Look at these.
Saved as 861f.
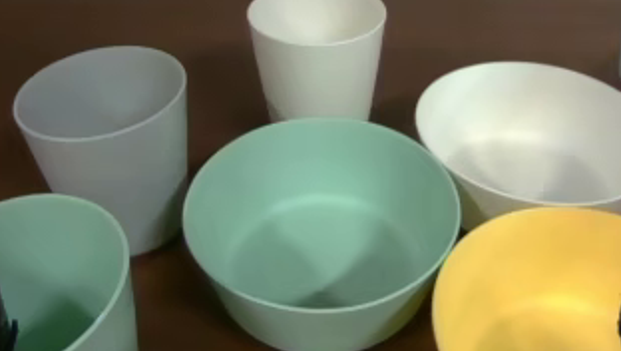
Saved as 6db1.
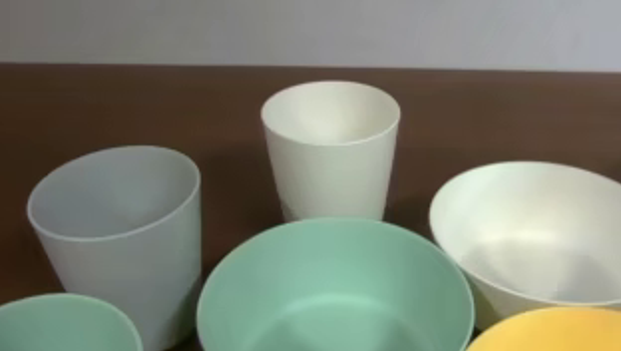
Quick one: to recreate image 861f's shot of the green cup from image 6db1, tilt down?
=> yes
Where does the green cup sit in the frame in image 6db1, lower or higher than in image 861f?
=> lower
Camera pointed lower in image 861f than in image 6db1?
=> yes
